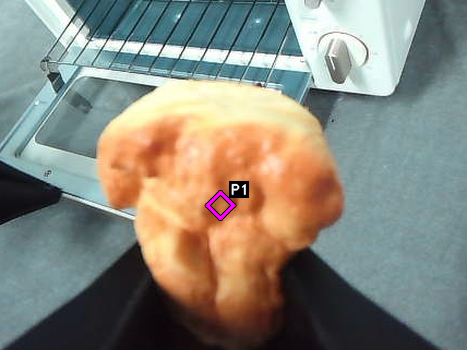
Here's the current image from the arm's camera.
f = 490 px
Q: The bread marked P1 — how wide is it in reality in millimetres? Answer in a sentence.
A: Width-wise, the bread marked P1 comes in at 38 mm.
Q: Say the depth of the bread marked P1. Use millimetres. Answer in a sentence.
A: In camera coordinates, the bread marked P1 has a depth of 83 mm.
